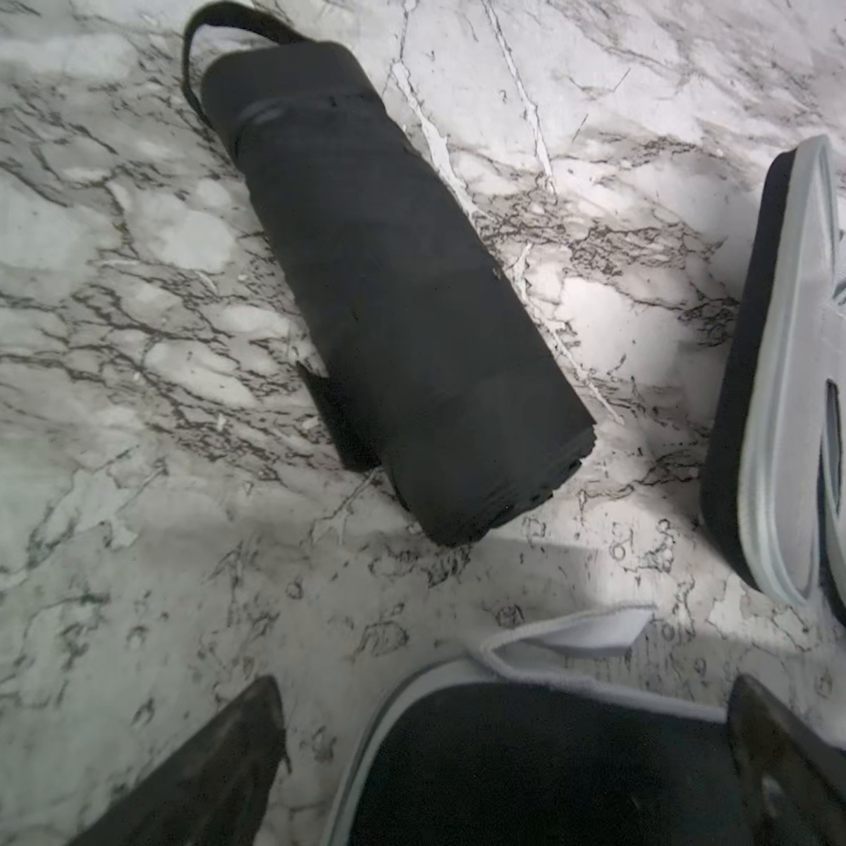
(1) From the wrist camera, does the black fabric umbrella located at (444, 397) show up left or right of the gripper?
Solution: left
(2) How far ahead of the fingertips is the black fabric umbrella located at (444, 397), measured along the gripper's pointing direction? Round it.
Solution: 2in
